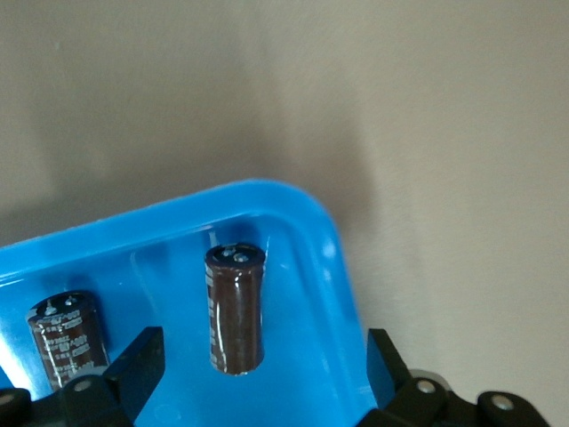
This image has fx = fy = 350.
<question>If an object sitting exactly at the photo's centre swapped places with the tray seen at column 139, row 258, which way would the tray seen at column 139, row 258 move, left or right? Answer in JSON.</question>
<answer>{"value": "right"}</answer>
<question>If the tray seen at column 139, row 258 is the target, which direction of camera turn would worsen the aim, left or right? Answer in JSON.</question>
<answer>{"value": "right"}</answer>
